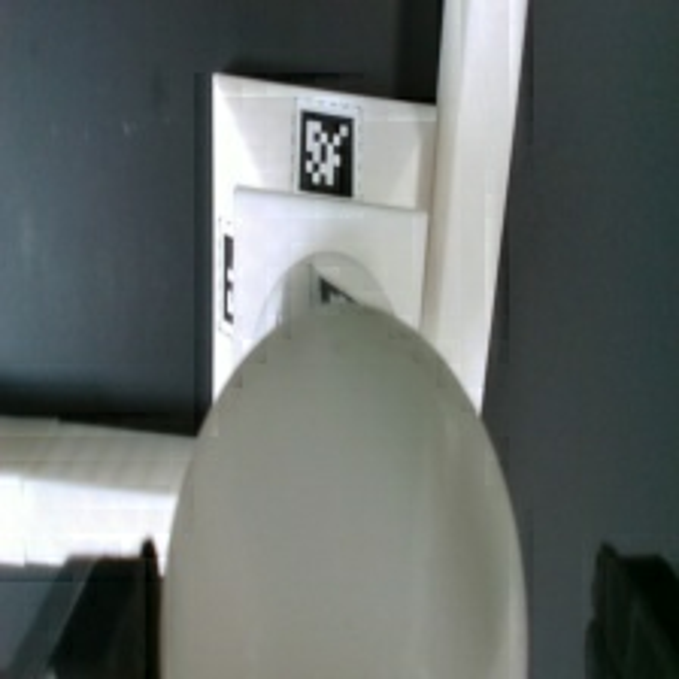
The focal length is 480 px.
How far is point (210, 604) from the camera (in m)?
0.069
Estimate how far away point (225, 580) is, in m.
0.068
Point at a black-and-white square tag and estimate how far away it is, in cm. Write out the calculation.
Pixel: (325, 140)
Endpoints: (301, 153), (353, 153)
Apparent span = 353 - 301 = 52 px
Physical span: about 1.9 cm
Depth = focal length * physical span / apparent span = 480 * 1.9 / 52 = 17.5 cm
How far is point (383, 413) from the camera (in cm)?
7.2
